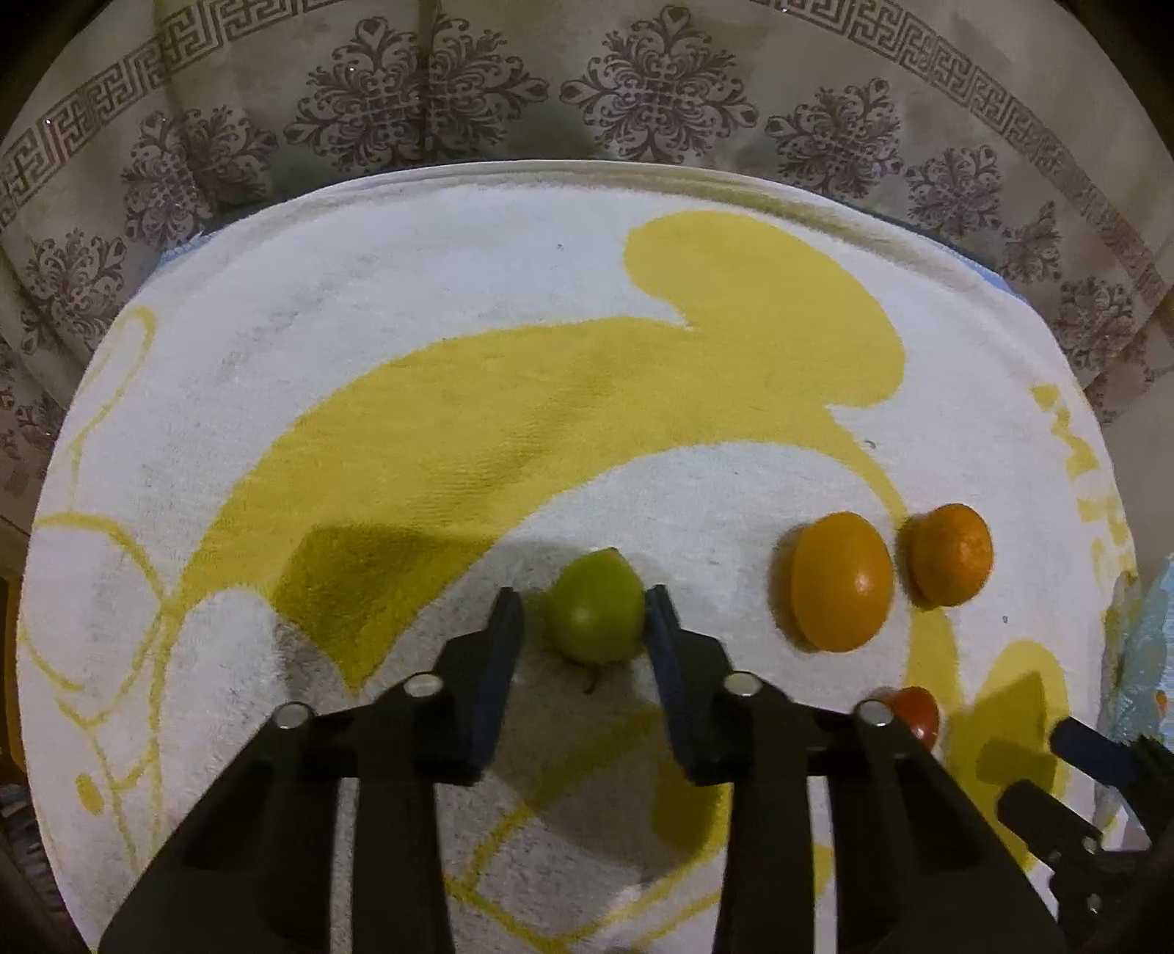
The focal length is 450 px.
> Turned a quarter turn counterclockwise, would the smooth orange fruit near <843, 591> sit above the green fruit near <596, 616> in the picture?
yes
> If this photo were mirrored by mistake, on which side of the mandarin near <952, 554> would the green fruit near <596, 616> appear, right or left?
right
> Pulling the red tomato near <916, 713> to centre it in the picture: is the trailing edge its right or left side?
right
